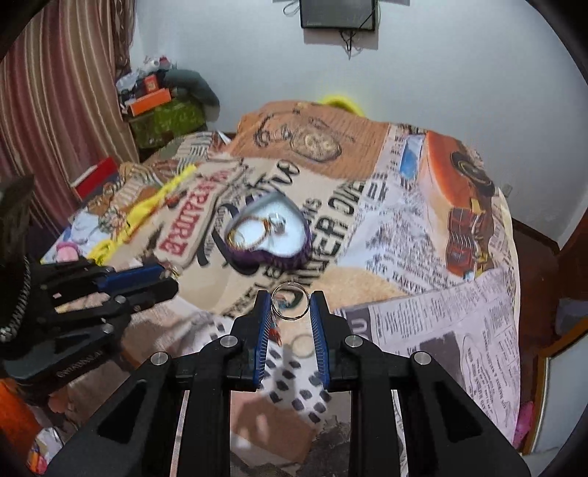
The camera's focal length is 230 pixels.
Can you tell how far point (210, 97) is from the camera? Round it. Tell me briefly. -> Close to 1.34 meters.
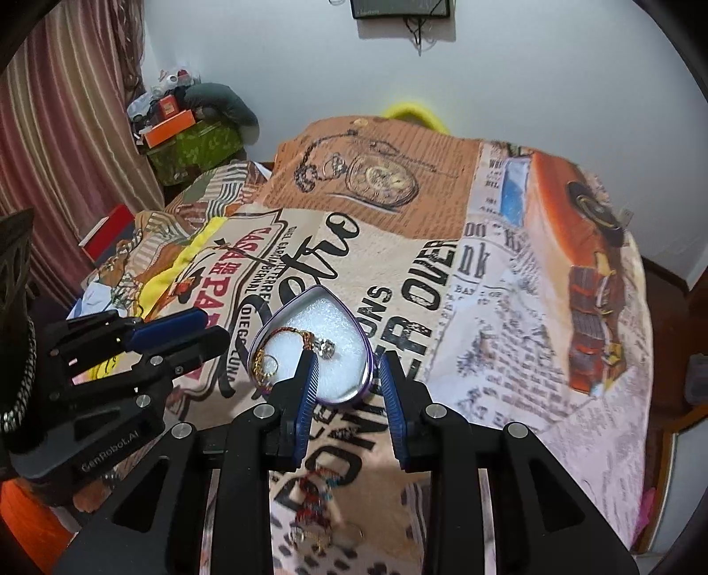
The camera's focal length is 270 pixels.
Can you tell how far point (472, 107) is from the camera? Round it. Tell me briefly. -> Close to 0.89 meters.
